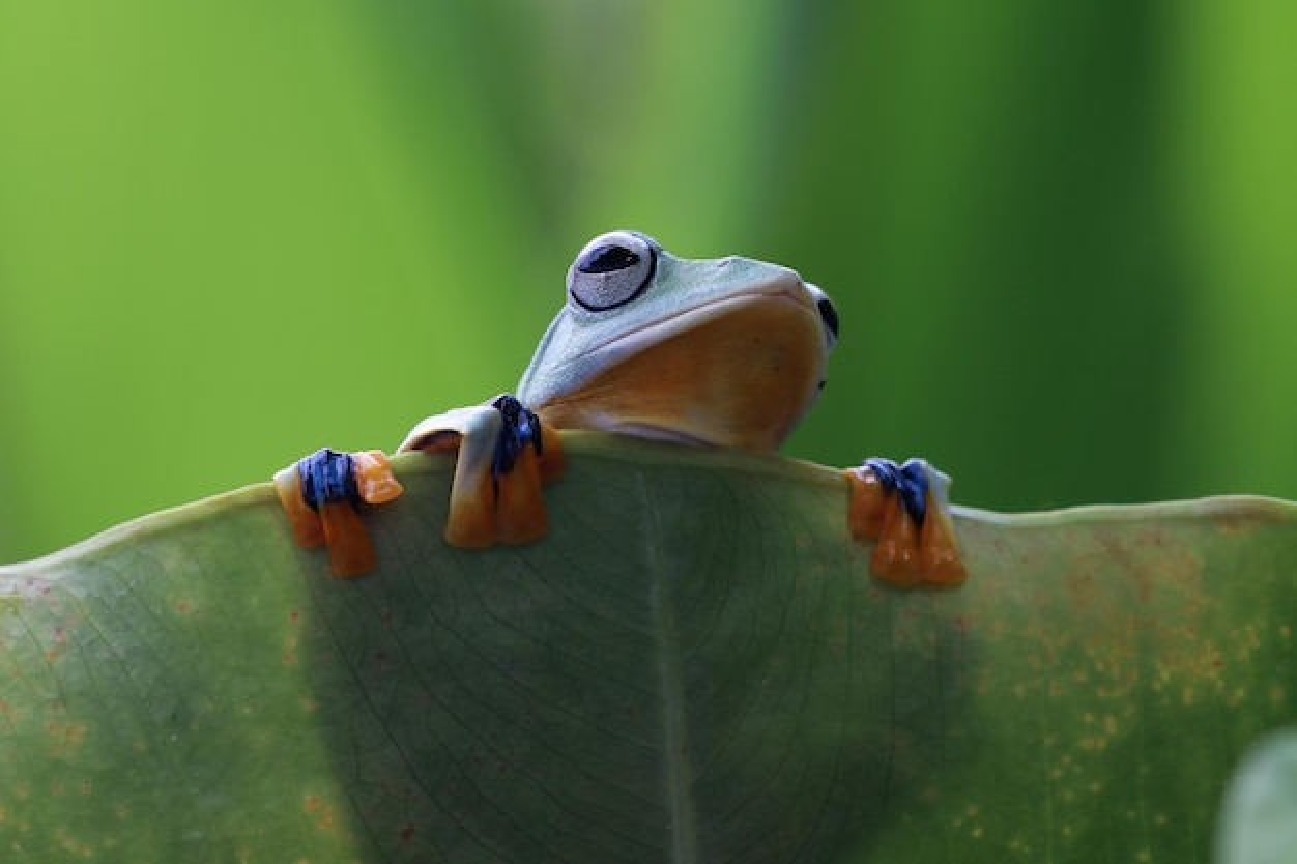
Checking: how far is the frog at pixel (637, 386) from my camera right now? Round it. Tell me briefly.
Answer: Somewhere near 20 centimeters.
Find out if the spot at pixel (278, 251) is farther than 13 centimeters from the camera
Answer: yes
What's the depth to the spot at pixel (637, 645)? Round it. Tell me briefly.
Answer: 16 centimeters.
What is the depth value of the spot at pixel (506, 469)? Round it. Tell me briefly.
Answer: Depth: 15 centimeters.
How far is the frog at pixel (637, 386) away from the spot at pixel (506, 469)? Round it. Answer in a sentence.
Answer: They're about 4 centimeters apart.
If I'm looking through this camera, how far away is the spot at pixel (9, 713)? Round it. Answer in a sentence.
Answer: I'd estimate 15 centimeters.
